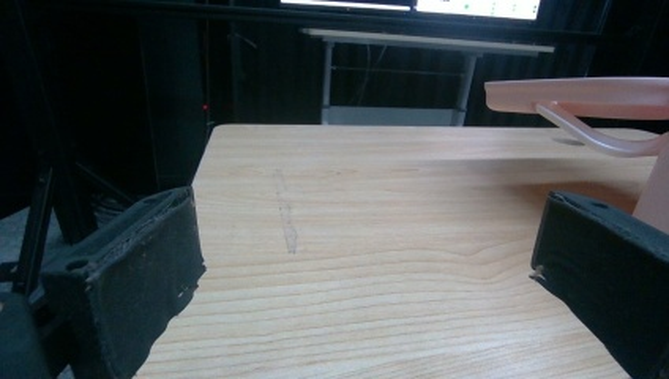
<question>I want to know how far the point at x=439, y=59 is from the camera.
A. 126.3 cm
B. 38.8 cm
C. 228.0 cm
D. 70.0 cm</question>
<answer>A</answer>
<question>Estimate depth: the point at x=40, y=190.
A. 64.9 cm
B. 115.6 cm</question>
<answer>A</answer>
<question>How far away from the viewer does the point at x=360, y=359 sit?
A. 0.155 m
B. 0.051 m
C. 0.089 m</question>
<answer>A</answer>
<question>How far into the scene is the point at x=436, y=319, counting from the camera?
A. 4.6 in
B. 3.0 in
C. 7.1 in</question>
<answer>C</answer>
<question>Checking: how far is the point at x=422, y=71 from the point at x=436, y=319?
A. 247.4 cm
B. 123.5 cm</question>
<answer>B</answer>
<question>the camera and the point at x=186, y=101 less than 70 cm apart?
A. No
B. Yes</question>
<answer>A</answer>
